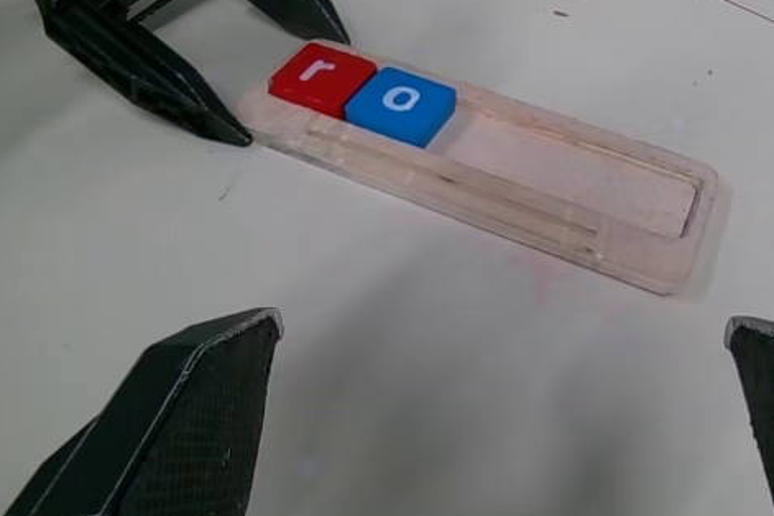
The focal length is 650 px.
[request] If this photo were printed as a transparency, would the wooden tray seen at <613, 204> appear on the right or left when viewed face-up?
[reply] right
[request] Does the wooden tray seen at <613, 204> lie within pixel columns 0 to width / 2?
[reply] no
